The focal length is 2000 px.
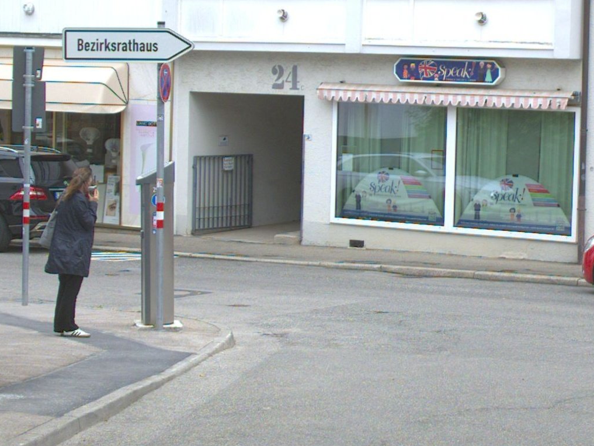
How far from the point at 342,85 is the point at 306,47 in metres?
0.91

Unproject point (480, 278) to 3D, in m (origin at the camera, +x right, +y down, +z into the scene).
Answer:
(2.86, 0.85, 30.98)

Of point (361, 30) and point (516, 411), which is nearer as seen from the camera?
point (516, 411)

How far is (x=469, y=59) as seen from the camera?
107 ft

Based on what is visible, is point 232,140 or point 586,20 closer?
point 586,20

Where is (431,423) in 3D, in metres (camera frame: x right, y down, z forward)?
(0.98, 1.44, 14.47)

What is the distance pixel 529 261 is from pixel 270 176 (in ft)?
23.1

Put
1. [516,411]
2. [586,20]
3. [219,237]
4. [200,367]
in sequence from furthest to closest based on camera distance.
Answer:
[219,237] > [586,20] > [200,367] > [516,411]

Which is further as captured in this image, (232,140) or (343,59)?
(232,140)

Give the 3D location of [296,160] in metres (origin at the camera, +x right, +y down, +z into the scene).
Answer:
(-0.01, -1.20, 38.73)

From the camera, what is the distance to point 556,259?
106 ft

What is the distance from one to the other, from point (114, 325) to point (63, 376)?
6.32 meters

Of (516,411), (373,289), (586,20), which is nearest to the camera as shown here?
(516,411)

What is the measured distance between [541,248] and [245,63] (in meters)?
6.72

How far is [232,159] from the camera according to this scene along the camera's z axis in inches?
1459

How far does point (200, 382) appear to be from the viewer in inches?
678

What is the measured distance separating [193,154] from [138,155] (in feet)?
4.14

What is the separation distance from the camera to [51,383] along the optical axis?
15726 millimetres

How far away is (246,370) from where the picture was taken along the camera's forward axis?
18.4 m

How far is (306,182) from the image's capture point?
39.1m

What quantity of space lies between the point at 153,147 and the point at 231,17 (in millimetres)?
3093

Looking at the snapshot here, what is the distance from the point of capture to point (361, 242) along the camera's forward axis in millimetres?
34522

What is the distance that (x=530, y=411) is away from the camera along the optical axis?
15.7 metres
